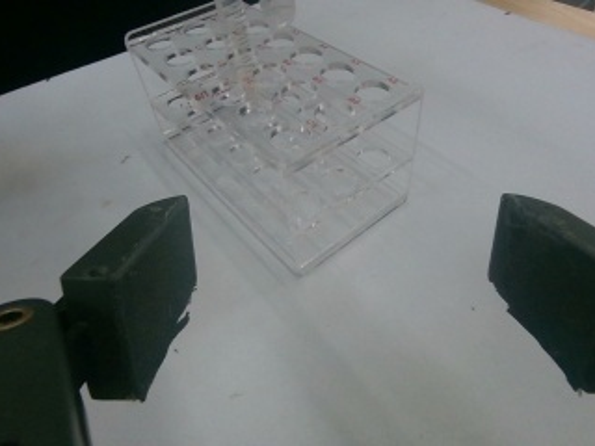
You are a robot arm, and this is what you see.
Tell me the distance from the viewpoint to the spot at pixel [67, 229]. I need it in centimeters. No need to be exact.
~24 centimeters.
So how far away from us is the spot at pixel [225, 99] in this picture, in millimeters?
~190 millimeters.
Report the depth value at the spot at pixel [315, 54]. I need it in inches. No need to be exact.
~8 inches.
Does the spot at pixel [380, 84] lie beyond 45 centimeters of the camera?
Nope.
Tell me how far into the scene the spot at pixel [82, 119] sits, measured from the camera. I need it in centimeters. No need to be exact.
~31 centimeters.
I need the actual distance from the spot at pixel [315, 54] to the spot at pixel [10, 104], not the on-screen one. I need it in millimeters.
~271 millimeters.
